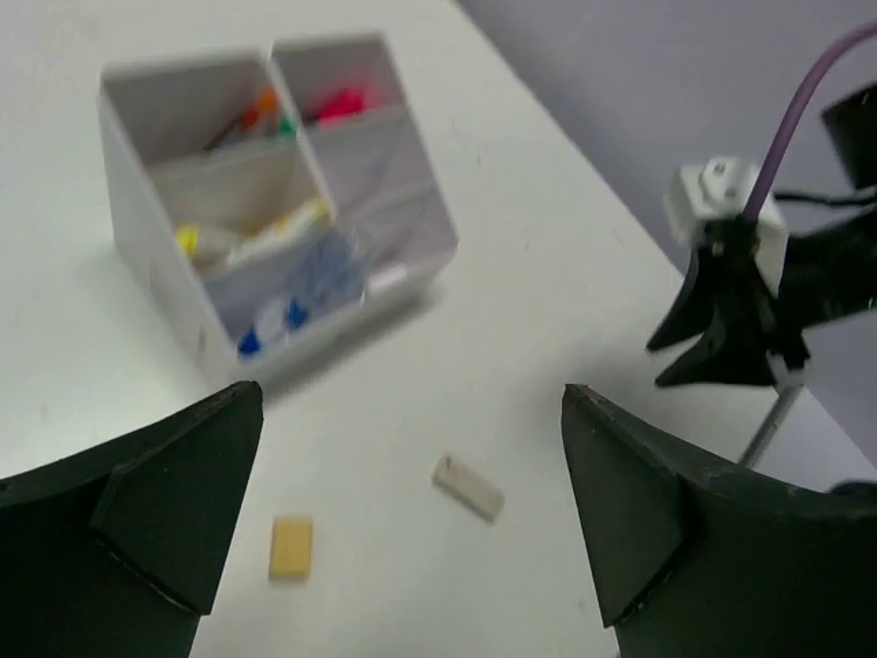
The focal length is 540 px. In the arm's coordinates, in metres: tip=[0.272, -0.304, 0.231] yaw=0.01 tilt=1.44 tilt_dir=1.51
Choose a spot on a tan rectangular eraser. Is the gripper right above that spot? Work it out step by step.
Tan rectangular eraser: at (293, 531)
Going straight down, the gripper lands at: (251, 530)
Offset right in the image ≈ 0.022 m
Offset up in the image ≈ 0.000 m
Image right, in the arm's axes = (cos(yaw), sin(yaw)) = (cos(0.01), sin(0.01)) = (1.000, 0.010)
Image up, in the arm's axes = (-sin(yaw), cos(yaw)) = (-0.010, 1.000)
Move = offset right × image right + offset up × image up = 0.022 × (1.000, 0.010) + 0.000 × (-0.010, 1.000) = (0.022, 0.000) m
Goal = tip + move = (0.272, -0.304) + (0.022, 0.000) = (0.294, -0.304) m
Distance to move = √(0.022² + 0.000²) = 0.022 m
Lined up (within 0.02 m)? 0.022 ≥ 0.02, so no
